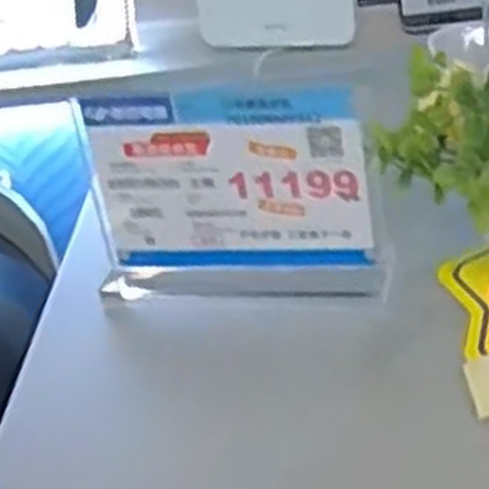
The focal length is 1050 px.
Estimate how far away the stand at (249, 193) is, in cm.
53.0
